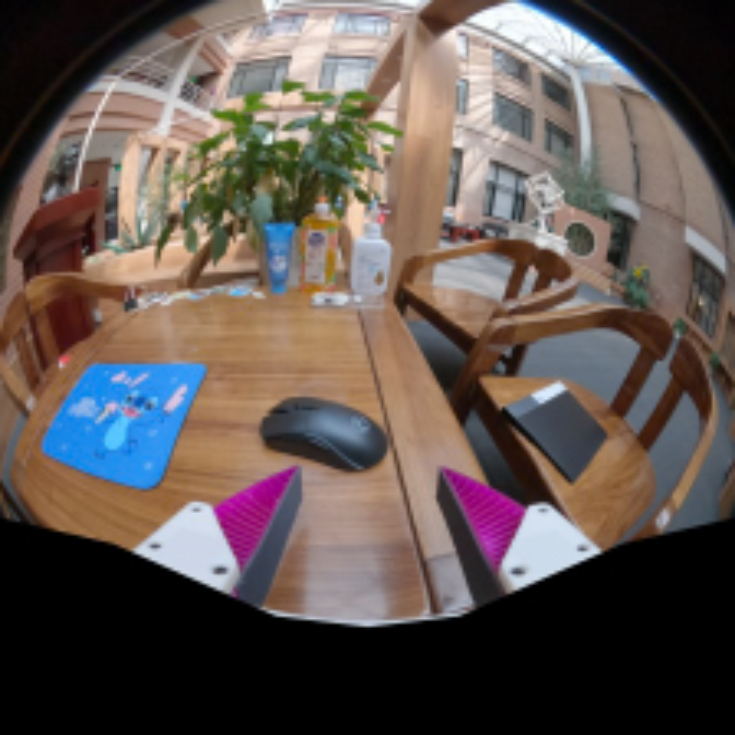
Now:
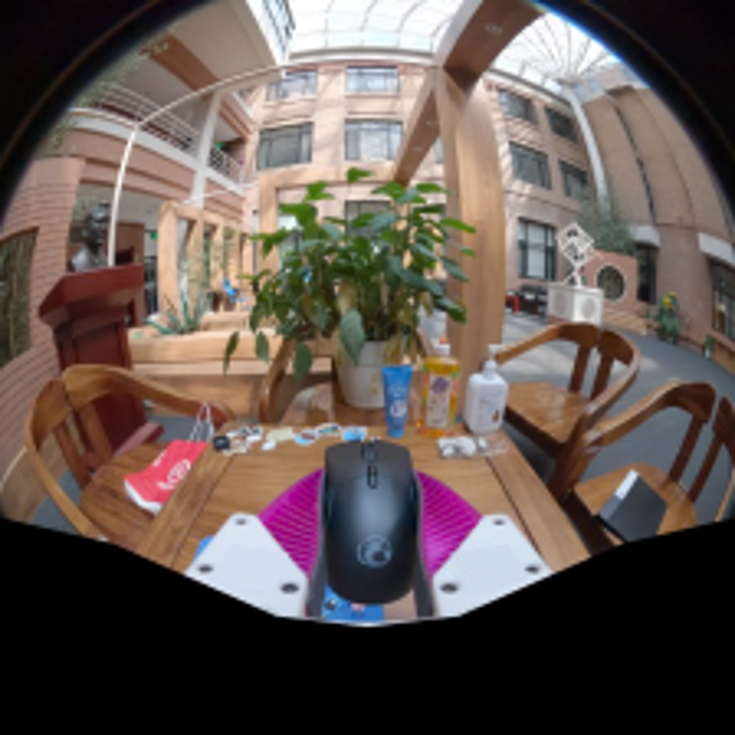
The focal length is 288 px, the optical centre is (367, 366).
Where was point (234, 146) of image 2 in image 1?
[208, 79]
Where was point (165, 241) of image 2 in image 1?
[128, 169]
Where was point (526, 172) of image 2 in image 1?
[507, 121]
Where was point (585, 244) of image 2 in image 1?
[555, 194]
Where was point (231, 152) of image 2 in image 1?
[203, 84]
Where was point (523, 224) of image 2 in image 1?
[494, 167]
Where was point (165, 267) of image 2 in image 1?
[126, 194]
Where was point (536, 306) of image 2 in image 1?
hidden
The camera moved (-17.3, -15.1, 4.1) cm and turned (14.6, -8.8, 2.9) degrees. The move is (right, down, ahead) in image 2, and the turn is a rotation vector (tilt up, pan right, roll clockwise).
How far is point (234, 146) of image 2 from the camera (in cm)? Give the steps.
Match in image 1: (208, 79)
Lens distortion: too large to triangulate
Depth by eye ≈ 541.9 cm
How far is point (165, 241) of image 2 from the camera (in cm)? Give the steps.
Match in image 1: (128, 169)
Lens distortion: too large to triangulate
Depth by eye ≈ 400.3 cm
